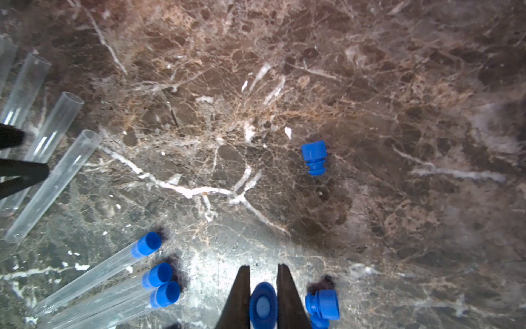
Where along the depth axis is the blue stopper at x=263, y=305, counting from the camera, in mm? Format: JSON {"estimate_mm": 75}
how much do we shift the wrist sideways to center the fingers on the blue stopper at x=263, y=305
I need it in mm. Format: JSON Positive means right. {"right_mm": 1}
